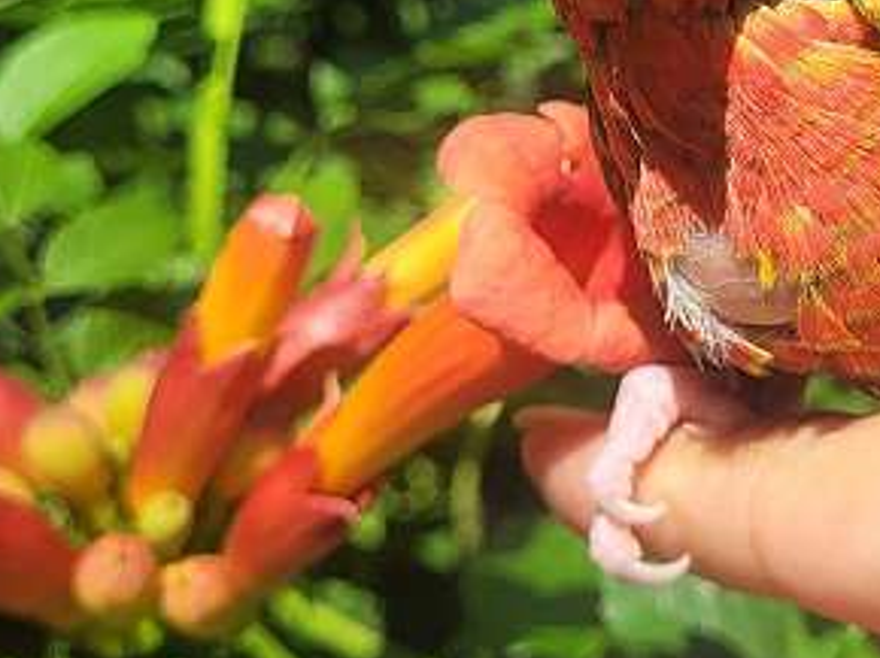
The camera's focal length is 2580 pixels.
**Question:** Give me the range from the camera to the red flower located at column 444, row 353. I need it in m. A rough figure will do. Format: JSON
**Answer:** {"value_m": 0.27}

